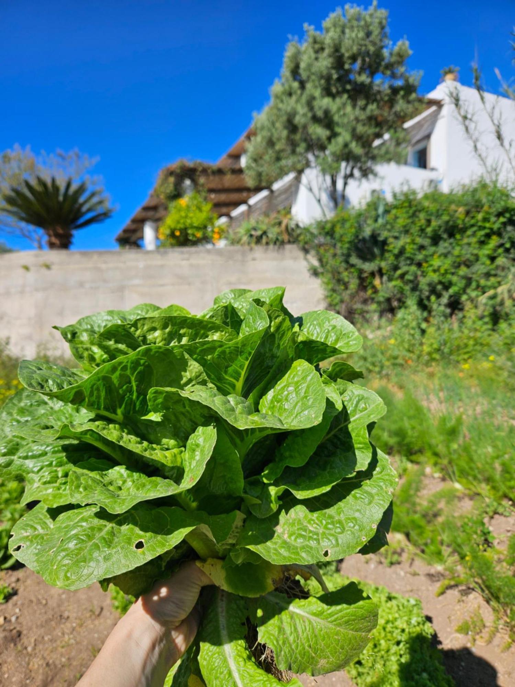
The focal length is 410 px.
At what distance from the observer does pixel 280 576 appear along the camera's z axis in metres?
1.22

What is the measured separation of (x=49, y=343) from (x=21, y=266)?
1.92 metres

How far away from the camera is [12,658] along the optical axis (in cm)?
252

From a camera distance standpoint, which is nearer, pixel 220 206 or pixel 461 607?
pixel 461 607

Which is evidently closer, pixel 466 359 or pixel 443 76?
pixel 466 359

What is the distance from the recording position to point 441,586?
308 cm

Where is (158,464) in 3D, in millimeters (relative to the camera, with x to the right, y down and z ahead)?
(-262, 321, 1086)

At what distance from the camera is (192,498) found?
3.71ft

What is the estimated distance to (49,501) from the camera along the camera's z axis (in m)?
1.06

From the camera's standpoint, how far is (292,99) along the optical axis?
1226cm

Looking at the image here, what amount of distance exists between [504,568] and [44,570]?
307 centimetres

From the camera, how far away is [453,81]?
10.9 m

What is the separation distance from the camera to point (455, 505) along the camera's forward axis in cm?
352

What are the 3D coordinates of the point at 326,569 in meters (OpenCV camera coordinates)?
(0.53, 1.74, 3.15)

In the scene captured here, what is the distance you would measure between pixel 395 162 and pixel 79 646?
579 inches

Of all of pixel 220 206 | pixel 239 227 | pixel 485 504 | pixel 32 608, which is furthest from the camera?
pixel 220 206

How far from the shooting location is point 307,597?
4.43 feet

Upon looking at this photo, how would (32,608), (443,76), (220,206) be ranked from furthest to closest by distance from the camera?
(220,206), (443,76), (32,608)

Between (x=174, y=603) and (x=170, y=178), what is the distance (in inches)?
696

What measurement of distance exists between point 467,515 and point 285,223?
773 centimetres

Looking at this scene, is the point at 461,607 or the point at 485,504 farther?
the point at 485,504

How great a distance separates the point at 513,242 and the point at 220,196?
13.7m

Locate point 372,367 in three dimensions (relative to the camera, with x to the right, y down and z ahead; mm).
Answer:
(1993, 409, 7117)
